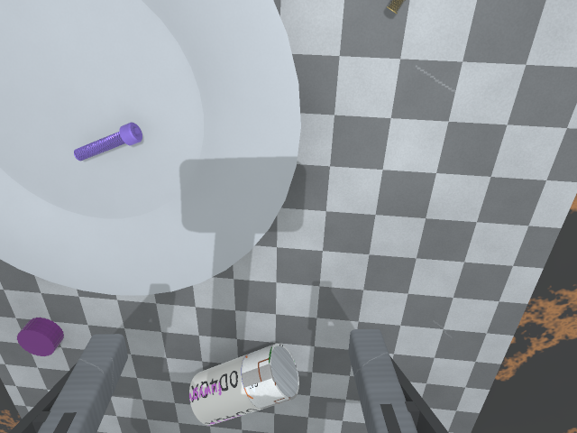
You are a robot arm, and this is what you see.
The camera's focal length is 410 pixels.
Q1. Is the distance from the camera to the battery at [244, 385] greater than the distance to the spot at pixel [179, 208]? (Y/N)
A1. Y

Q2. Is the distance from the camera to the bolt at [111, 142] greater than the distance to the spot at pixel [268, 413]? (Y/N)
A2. N

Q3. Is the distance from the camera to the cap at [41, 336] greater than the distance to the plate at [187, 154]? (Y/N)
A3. Y

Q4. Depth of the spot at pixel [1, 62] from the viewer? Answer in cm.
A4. 17.9 cm

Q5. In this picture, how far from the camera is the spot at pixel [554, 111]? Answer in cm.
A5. 17.1 cm

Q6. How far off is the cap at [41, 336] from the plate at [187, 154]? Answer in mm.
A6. 166 mm

